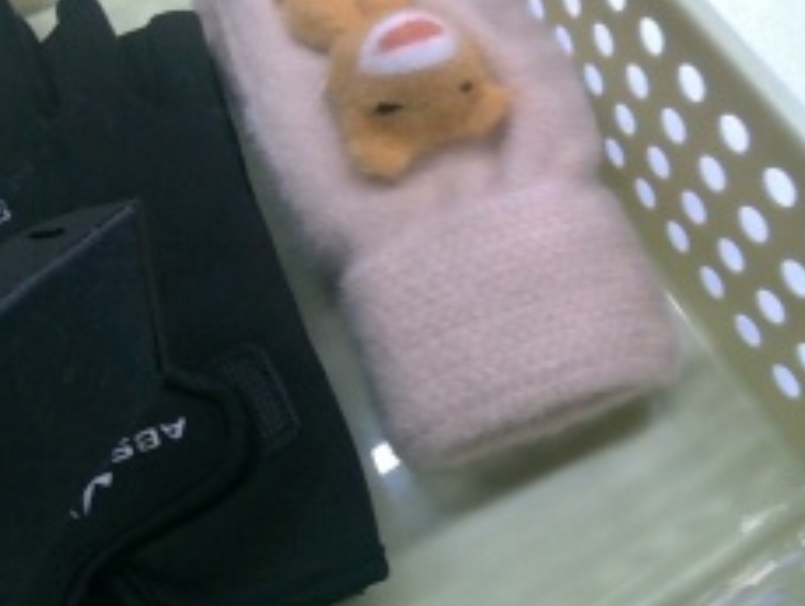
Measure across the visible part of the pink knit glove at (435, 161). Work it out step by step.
Actual span: about 7.9 cm
Endpoints: (298, 221), (587, 95)
Span in the image = sqrt((587 - 298)^2 + (221 - 95)^2) = 315 px
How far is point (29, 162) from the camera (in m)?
0.197
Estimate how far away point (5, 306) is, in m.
0.066
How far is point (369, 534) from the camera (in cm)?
16.1
